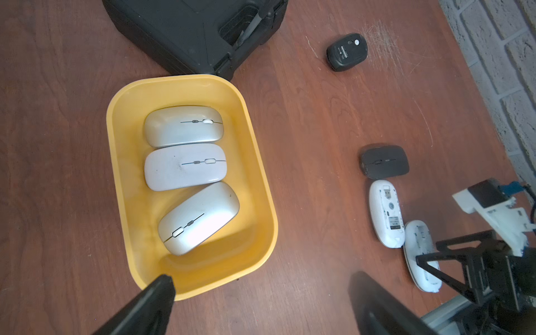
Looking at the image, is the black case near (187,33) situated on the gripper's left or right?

left

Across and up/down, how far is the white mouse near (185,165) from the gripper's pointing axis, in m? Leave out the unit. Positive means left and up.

(0.11, -0.02)

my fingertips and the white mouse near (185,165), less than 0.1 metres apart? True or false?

false

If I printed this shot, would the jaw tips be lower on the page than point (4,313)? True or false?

false

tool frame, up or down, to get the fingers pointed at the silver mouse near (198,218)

down

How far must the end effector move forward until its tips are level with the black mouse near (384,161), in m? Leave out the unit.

0.27

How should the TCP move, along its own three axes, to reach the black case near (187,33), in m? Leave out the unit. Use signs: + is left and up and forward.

(0.11, 0.13, 0.26)

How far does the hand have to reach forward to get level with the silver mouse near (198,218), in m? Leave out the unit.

0.13

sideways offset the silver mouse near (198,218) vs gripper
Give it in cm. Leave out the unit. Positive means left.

9

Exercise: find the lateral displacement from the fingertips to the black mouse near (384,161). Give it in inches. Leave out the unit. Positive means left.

-9

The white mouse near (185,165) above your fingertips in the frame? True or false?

true

